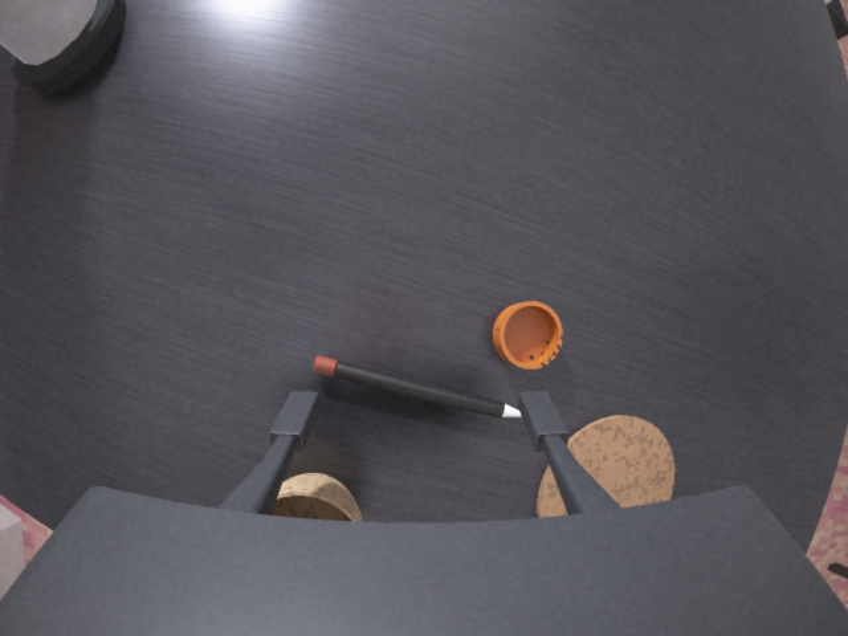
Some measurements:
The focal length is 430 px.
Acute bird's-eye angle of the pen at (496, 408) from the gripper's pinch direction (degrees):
15
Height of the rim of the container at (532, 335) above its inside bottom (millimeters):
10
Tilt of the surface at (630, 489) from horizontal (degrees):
0
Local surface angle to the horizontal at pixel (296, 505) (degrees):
0
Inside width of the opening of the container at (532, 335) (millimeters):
27
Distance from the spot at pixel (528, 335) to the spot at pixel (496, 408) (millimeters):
37
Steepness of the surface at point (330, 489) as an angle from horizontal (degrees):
85
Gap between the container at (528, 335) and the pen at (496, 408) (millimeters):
18
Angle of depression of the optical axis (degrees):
83
